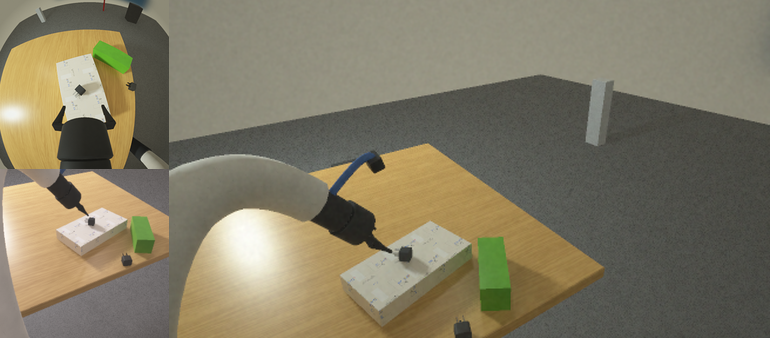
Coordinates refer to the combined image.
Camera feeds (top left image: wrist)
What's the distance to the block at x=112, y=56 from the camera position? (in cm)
around 25.4 cm
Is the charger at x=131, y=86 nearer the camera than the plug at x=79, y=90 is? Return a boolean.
false
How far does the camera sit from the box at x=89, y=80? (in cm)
around 25.4 cm
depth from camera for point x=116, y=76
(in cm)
around 29.7 cm
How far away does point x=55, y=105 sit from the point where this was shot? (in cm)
around 28.3 cm
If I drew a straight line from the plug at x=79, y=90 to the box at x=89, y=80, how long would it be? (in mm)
around 55 mm
